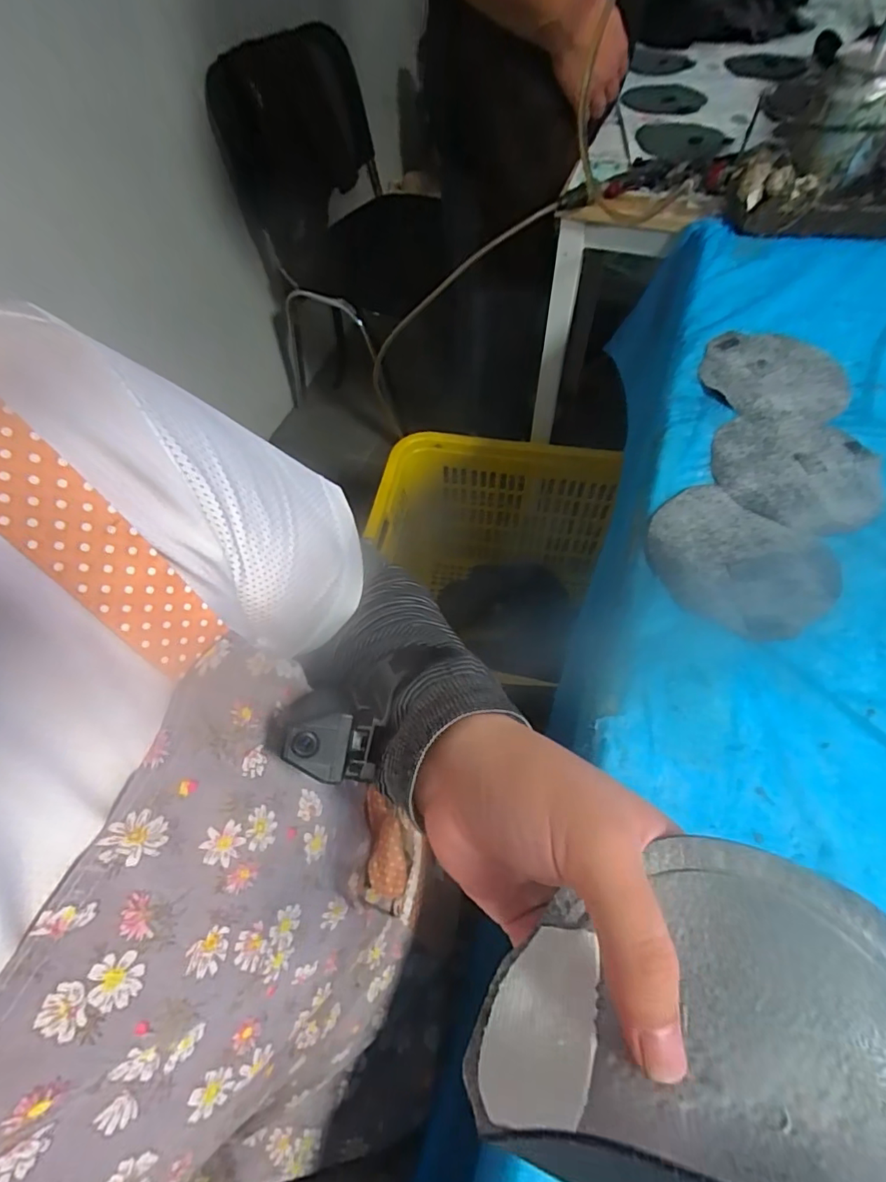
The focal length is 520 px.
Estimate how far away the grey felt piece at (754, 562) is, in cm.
43.9
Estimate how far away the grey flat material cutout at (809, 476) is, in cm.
49.2
